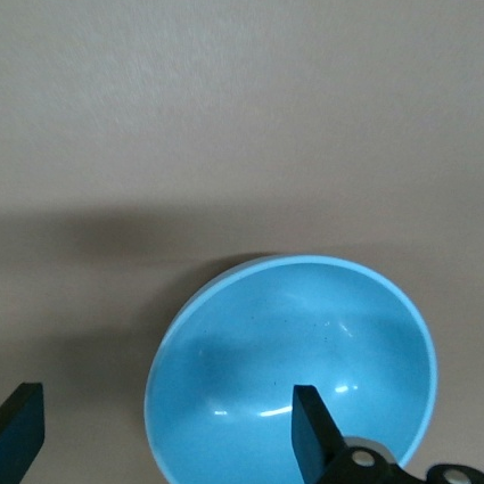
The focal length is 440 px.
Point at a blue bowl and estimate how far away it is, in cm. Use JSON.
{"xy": [308, 328], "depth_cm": 23.5}
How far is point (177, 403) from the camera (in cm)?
21.5
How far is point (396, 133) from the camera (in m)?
0.231
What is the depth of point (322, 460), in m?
0.114
